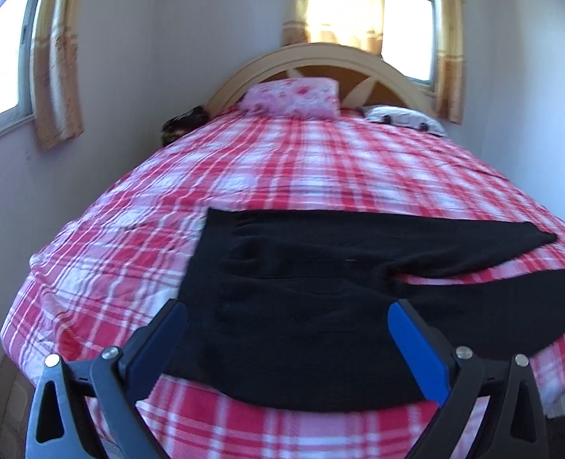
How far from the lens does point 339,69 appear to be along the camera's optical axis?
4.336ft

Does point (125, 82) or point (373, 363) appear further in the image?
point (125, 82)

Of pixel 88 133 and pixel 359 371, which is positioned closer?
pixel 359 371

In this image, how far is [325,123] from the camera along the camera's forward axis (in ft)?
3.35

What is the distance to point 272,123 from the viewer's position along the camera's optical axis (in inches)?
38.42

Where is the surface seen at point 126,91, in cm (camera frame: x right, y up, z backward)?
(-109.2, 96.6, -123.9)

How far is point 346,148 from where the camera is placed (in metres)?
0.72

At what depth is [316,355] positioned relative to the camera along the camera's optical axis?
18.1 cm

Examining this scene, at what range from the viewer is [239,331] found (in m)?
0.20

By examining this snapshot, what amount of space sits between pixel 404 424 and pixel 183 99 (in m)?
1.96

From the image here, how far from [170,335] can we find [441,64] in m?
2.00

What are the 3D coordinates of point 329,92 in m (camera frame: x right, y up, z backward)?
(0.238, 0.706, -1.099)

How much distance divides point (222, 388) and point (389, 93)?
5.923ft

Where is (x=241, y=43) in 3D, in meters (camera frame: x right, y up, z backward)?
(-0.283, 1.268, -1.289)

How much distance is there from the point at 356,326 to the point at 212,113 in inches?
66.45

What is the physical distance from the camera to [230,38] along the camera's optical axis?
1266 mm

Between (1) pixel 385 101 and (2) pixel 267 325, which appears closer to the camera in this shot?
(2) pixel 267 325

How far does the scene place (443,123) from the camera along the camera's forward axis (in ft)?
4.73

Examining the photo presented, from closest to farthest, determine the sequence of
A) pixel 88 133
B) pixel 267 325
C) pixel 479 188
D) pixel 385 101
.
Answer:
pixel 267 325
pixel 479 188
pixel 88 133
pixel 385 101

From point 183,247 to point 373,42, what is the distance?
171.9 centimetres

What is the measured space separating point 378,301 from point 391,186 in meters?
0.32

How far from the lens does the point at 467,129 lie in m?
1.44

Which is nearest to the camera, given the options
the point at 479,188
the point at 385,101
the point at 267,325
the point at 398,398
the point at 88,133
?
the point at 398,398
